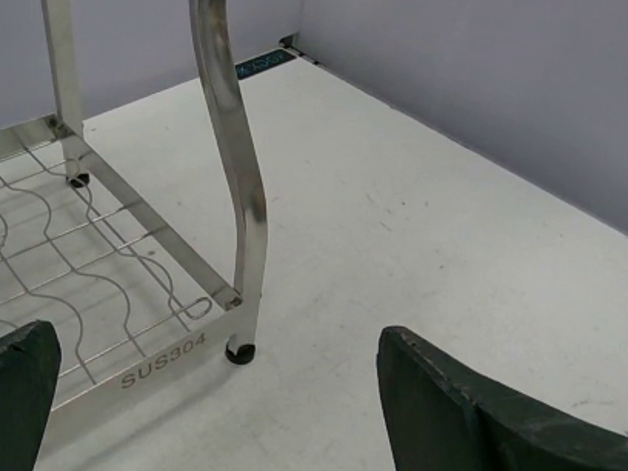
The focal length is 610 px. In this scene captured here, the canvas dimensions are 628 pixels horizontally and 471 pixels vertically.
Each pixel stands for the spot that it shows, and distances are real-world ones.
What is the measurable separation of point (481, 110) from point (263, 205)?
466 millimetres

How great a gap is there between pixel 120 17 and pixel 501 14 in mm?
418

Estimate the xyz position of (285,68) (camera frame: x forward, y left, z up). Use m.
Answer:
(0.821, 0.040, 0.222)

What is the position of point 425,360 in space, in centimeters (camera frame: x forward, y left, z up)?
(11.6, -2.1, -2.4)

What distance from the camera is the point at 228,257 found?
0.545 meters

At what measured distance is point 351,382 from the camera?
18.49 inches

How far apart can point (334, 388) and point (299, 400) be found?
0.101 ft

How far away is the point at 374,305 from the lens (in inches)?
20.96

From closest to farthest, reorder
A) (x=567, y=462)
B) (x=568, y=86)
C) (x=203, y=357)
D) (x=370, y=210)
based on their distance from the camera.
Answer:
(x=567, y=462), (x=203, y=357), (x=370, y=210), (x=568, y=86)

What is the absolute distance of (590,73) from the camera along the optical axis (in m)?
0.668

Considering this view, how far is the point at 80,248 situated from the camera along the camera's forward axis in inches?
20.64

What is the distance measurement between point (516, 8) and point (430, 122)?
173mm

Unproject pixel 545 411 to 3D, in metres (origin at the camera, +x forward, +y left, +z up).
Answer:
(0.094, -0.034, -0.027)

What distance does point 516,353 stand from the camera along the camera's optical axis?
520 mm

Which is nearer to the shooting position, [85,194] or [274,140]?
[85,194]

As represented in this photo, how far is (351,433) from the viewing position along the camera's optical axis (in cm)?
43.7

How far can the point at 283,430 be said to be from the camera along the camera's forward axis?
1.408 feet

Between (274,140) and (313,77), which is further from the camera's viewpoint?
(313,77)

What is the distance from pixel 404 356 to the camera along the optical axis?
0.414 ft

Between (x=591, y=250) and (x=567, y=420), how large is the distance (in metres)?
0.595

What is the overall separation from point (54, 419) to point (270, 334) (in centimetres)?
19.8

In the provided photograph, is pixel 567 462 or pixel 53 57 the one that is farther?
pixel 53 57

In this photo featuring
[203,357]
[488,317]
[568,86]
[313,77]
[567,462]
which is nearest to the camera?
[567,462]
